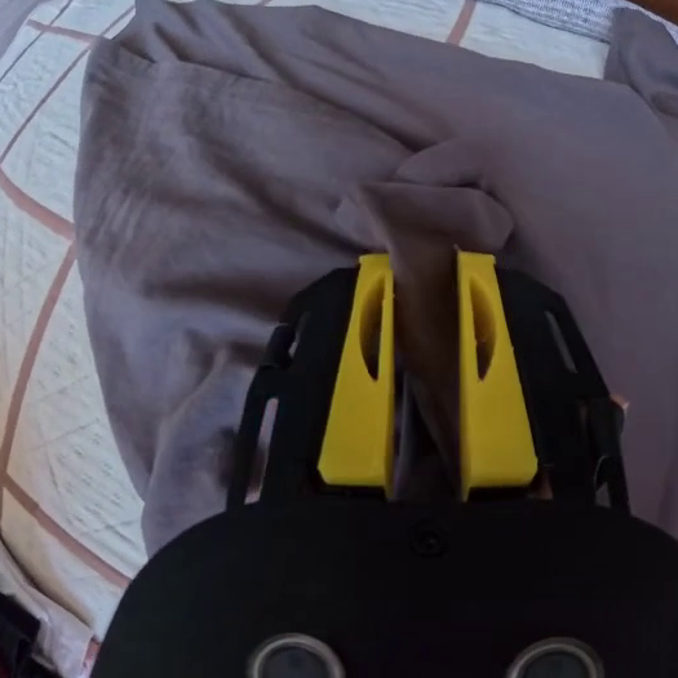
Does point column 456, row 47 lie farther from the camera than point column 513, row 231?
yes

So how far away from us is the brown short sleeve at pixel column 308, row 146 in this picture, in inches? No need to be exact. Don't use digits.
nine inches

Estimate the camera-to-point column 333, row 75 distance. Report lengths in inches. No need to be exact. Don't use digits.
nine inches

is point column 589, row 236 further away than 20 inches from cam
no

